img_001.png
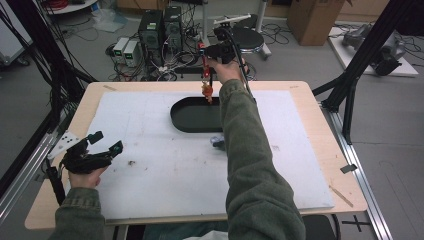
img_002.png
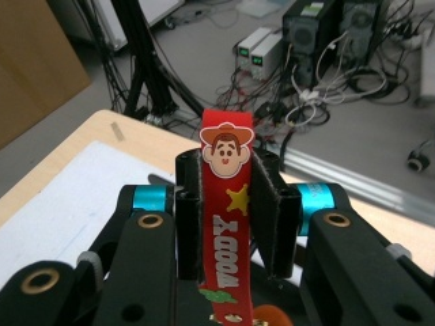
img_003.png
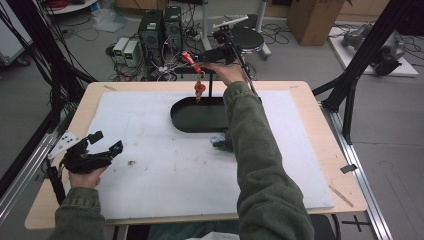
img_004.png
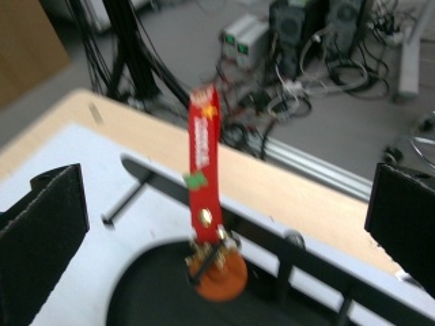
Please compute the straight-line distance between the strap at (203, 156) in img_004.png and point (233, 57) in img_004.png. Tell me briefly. Around 5.2 feet.
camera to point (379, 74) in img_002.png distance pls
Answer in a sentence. Point (379, 74) in img_002.png sits about 4.8 feet away.
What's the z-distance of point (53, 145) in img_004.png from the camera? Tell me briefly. Depth: 1.6 feet.
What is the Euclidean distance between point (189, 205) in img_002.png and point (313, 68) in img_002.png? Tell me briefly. Roughly 5.0 feet.
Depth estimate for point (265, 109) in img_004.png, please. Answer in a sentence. The depth is 4.6 feet.
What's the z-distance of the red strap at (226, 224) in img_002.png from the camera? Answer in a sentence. The depth is 0.3 feet.
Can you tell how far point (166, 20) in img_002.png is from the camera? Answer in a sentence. The depth is 7.5 feet.
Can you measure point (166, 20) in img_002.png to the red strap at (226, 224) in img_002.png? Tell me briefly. roughly 8.2 feet
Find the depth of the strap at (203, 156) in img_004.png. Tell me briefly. 0.6 feet, roughly.
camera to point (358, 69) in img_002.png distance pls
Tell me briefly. Around 5.0 feet.
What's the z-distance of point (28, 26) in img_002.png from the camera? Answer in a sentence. It's roughly 4.6 feet from the lens.
